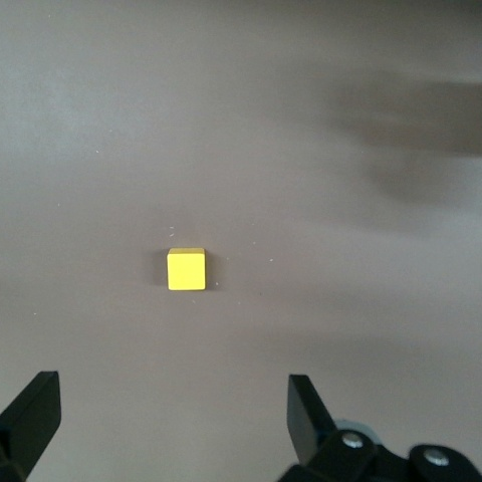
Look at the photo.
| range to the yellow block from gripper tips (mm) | 361 |
